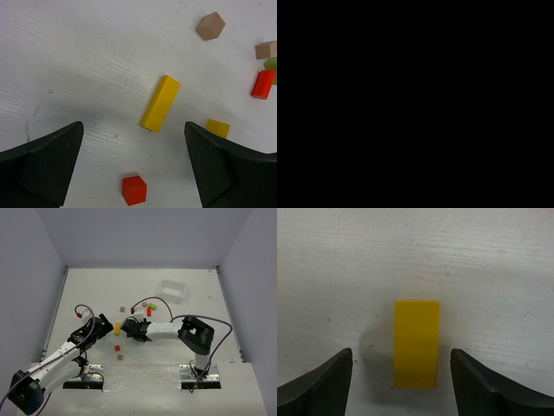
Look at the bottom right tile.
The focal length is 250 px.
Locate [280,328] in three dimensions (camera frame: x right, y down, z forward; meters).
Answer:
(-0.088, 0.011, 0.155)

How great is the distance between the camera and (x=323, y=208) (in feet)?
0.48

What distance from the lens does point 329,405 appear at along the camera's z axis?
0.330ft

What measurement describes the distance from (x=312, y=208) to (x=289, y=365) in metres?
0.10

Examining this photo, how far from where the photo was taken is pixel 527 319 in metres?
0.16

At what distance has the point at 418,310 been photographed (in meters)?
0.13

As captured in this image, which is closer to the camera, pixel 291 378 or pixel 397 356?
pixel 397 356

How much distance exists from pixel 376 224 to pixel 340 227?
22mm

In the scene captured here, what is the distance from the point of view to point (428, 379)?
138mm

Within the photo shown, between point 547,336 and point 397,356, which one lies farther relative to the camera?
point 547,336

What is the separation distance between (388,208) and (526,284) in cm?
9.6

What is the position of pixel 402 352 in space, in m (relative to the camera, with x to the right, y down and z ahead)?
(-0.007, 0.023, 0.136)

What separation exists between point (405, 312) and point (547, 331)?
0.09 m

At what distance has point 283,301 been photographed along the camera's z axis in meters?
0.15

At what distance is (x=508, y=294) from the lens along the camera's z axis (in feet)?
0.51

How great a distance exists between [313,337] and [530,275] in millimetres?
141

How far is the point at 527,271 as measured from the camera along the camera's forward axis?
154 mm

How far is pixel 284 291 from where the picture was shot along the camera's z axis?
0.15 m

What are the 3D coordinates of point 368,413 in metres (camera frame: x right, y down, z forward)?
(-0.032, 0.068, 0.162)

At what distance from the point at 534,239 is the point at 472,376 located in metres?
0.10
